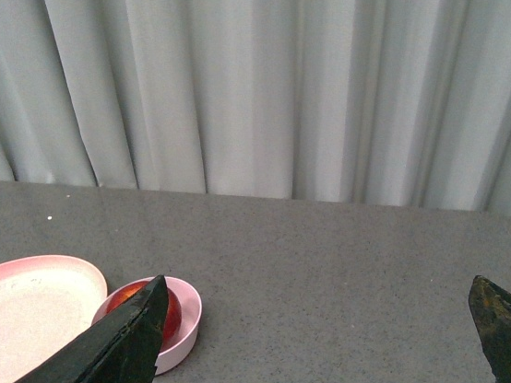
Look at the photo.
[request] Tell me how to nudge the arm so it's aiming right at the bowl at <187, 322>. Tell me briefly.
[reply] Slide 117 mm to the left and 262 mm down.
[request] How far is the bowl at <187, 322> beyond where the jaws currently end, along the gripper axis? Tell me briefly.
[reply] I'd say 220 mm.
